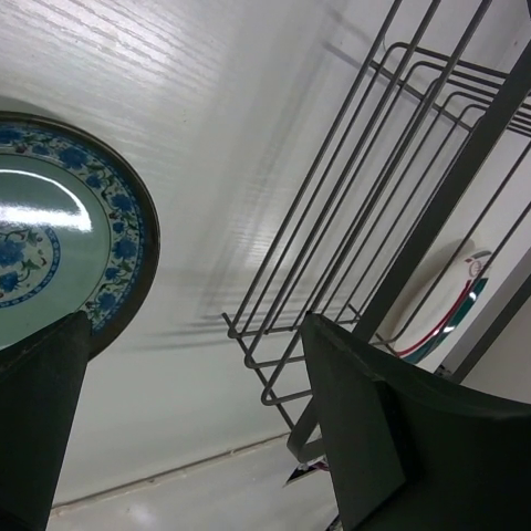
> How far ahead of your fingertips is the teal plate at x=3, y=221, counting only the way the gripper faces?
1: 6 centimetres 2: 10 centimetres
1
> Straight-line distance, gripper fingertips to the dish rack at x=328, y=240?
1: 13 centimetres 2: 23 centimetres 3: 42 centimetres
2
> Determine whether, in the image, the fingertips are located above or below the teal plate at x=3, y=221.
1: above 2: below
2
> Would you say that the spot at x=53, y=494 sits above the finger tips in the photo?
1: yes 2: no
2
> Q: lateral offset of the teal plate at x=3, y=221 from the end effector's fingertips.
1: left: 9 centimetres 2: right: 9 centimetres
1
